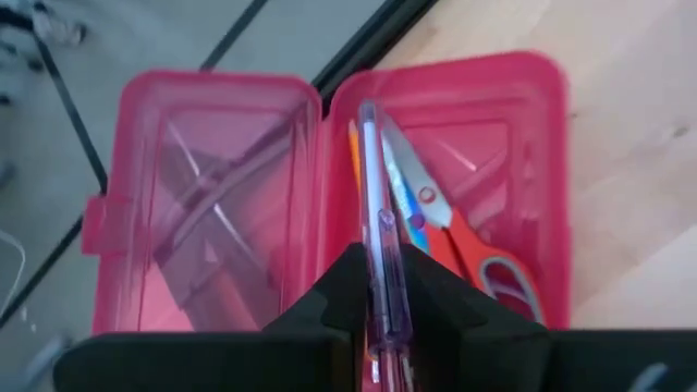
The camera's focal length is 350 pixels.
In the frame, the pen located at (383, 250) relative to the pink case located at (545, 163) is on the left.
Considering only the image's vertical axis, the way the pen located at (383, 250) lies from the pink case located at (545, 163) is down.
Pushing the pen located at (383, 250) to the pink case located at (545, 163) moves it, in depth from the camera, farther
